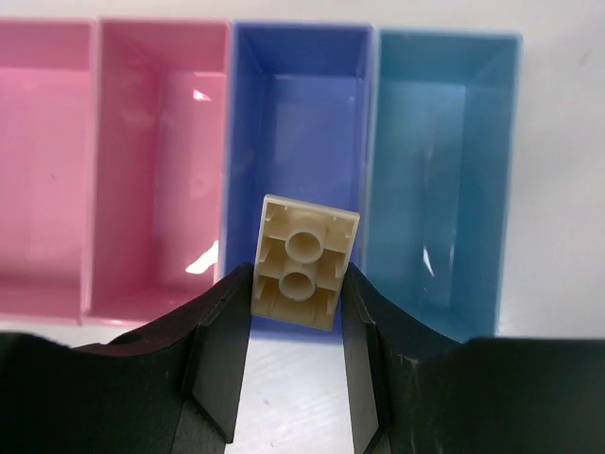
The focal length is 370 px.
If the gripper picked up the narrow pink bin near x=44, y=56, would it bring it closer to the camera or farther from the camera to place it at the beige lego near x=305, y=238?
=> Closer.
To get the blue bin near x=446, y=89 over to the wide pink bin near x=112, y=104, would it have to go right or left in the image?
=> Left.
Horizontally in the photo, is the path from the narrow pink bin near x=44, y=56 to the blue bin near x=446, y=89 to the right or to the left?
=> Right.
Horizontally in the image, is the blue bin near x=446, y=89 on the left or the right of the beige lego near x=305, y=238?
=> Right.
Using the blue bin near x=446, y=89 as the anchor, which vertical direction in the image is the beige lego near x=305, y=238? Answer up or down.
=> Down.
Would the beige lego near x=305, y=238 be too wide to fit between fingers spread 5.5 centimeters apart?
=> No.
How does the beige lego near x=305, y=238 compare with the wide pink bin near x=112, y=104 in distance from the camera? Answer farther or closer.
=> Closer.
